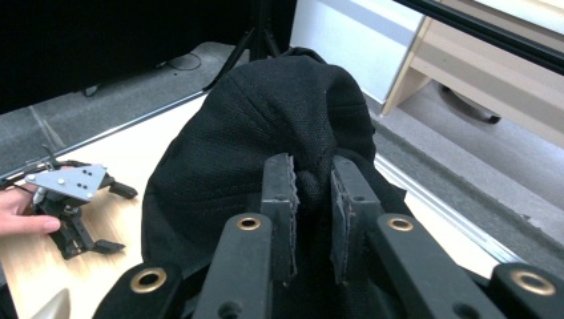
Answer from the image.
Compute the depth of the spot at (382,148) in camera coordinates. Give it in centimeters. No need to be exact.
It's 150 cm away.
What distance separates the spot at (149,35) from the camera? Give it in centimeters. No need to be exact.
153 cm, roughly.
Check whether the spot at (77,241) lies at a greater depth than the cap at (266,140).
yep
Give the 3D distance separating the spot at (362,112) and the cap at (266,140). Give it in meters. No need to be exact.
approx 0.07 m
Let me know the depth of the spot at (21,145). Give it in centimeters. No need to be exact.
The depth is 130 cm.
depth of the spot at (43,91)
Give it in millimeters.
1314 mm, roughly.
